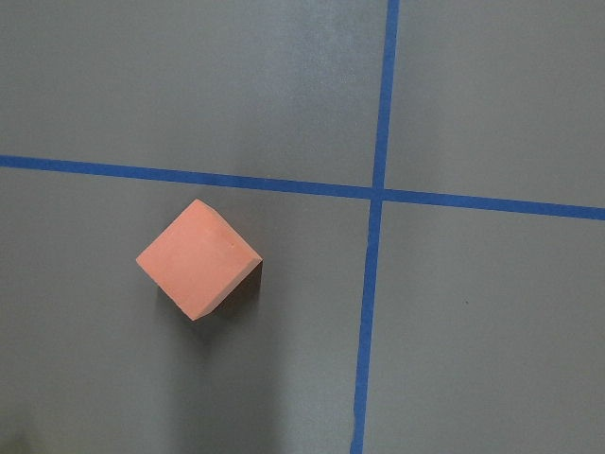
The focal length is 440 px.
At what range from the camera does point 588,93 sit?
370mm

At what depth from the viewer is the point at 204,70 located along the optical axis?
379 millimetres

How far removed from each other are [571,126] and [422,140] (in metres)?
0.127

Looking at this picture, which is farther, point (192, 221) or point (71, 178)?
point (71, 178)

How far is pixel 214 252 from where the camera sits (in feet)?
0.985

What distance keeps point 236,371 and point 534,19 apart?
392 millimetres

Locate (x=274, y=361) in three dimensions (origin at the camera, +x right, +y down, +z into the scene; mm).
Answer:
(-23, 112, 360)

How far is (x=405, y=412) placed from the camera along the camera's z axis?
0.355 m

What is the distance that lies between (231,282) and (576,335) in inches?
11.17

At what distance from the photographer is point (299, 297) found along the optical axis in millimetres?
363

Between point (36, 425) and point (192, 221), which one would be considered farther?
point (36, 425)

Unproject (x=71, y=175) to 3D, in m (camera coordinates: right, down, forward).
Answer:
(-0.199, -0.043, 0.375)

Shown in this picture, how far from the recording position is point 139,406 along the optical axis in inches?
14.16

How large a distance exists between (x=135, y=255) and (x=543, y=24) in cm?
40.2

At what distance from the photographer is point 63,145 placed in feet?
1.237

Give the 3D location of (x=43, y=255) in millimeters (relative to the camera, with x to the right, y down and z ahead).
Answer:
(-221, 26, 370)

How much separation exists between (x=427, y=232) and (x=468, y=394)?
13.6cm

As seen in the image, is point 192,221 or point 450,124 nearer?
point 192,221

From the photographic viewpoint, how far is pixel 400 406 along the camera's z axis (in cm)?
35.5

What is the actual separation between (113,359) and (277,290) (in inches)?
5.82

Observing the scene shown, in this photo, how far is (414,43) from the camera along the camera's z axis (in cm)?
37.6
